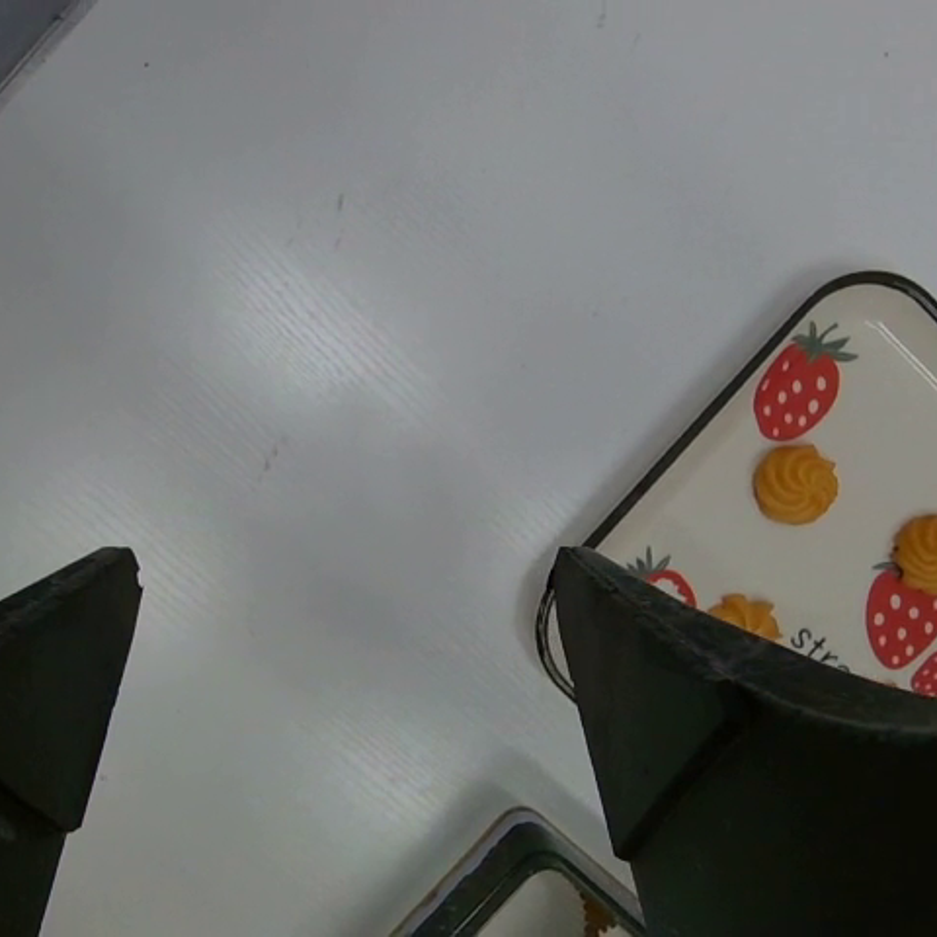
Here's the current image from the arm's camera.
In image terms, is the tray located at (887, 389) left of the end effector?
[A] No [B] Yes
A
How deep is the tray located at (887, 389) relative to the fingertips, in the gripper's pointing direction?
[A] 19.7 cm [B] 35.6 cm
A
